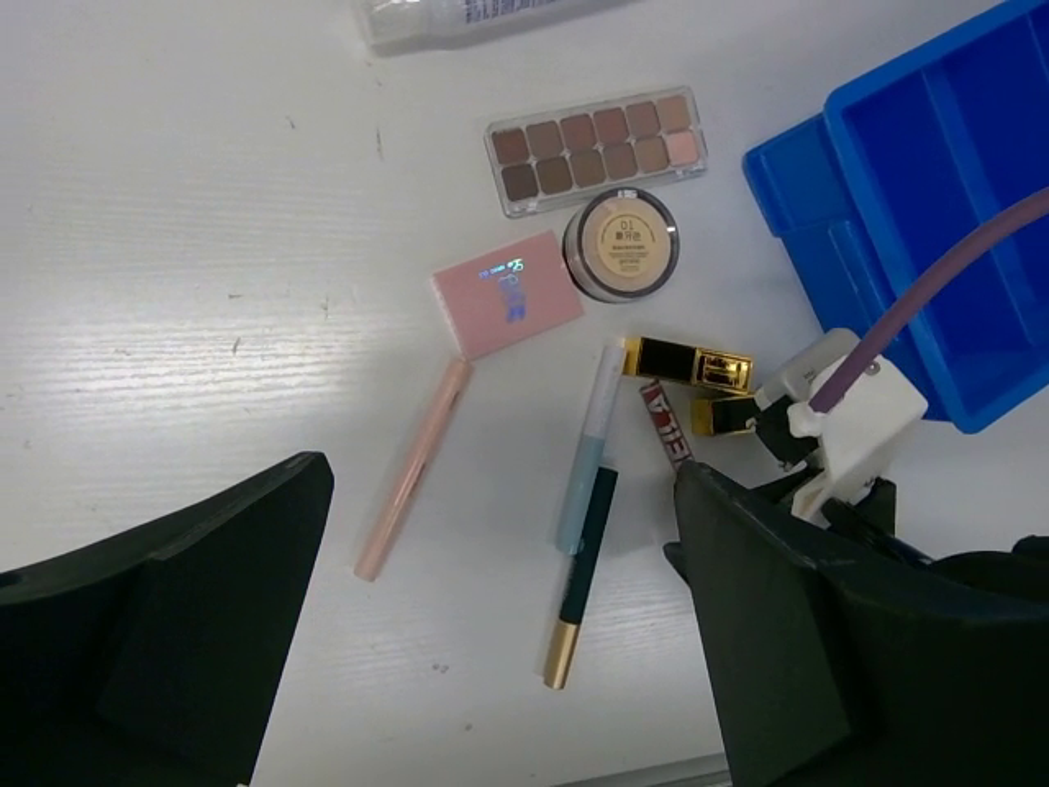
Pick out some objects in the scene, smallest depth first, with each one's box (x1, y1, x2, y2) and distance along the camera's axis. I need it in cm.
- pink pencil: [354, 359, 472, 582], 35.3 cm
- round powder compact: [564, 189, 680, 303], 35.9 cm
- pink card: [433, 233, 584, 361], 36.3 cm
- eyeshadow palette: [485, 87, 706, 218], 36.8 cm
- black gold lipstick: [624, 338, 752, 395], 36.9 cm
- dark green gold pen: [544, 467, 618, 690], 37.5 cm
- light blue pen: [557, 343, 626, 556], 37.7 cm
- blue plastic tray: [744, 0, 1049, 433], 39.3 cm

